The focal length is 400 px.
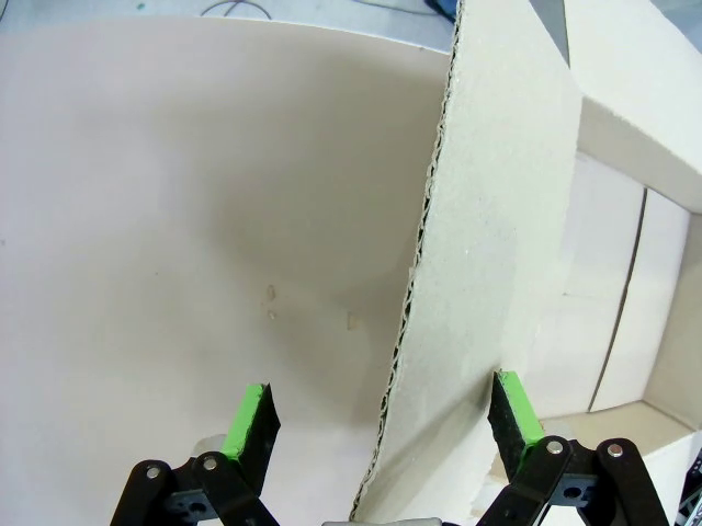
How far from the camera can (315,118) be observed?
0.23 meters

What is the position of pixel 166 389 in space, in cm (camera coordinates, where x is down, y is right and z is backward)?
(8.0, -12.3, -23.7)

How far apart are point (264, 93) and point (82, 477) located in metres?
0.31

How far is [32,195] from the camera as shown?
189mm

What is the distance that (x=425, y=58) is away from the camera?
0.24m

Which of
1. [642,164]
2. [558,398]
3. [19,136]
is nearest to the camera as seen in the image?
[19,136]

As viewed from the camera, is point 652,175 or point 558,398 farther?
point 558,398

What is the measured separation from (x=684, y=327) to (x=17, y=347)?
0.65 metres

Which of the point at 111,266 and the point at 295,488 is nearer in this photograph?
the point at 111,266

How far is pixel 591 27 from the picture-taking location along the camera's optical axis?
0.549ft

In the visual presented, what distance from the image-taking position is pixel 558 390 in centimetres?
33.3

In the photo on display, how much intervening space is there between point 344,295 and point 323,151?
9.2cm

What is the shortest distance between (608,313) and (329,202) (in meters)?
0.29

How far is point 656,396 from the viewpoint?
37.6 cm

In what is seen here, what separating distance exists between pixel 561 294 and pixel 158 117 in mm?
329

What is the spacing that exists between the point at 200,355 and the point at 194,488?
165 mm

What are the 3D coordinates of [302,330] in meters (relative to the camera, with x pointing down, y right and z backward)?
(0.040, -0.032, -0.254)

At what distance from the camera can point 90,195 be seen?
0.660 feet

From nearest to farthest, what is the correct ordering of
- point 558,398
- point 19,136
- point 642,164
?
point 19,136 < point 642,164 < point 558,398

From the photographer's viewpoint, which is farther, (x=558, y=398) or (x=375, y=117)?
(x=558, y=398)

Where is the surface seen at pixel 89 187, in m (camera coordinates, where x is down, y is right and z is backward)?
(-0.049, -0.157, -0.200)

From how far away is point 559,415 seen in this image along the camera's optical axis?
0.34 m

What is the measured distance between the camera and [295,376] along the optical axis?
26.0cm
